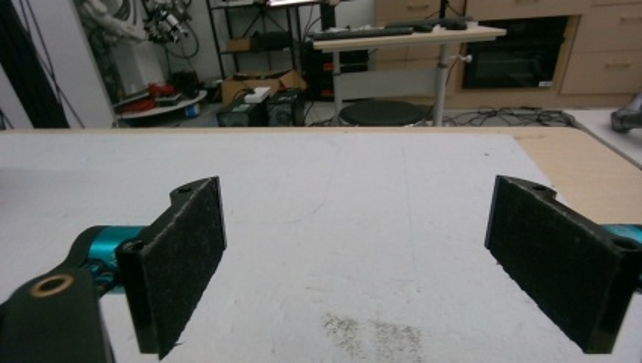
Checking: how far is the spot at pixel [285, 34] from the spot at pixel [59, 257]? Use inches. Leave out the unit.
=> 122.2
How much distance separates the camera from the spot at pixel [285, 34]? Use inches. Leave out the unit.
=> 118.3
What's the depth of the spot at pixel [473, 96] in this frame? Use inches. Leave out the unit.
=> 97.8
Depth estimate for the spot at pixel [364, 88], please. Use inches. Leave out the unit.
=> 76.8
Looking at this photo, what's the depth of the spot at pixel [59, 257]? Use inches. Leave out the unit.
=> 9.5
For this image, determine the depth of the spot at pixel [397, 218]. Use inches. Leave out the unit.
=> 10.1
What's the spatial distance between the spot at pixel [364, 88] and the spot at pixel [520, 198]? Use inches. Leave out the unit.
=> 76.8
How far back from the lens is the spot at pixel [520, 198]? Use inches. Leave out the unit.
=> 3.5
